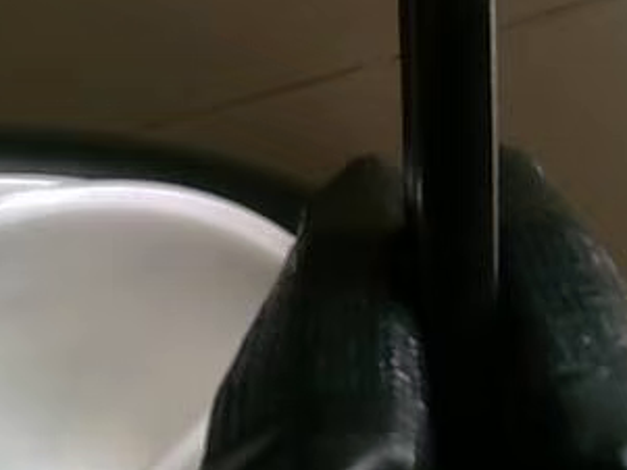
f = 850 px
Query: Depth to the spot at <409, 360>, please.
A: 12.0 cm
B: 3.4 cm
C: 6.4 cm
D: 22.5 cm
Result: C: 6.4 cm
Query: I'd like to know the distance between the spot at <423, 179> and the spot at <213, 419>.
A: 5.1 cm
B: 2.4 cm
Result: B: 2.4 cm
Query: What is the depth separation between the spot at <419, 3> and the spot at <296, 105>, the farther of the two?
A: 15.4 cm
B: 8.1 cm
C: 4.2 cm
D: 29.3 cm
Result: D: 29.3 cm
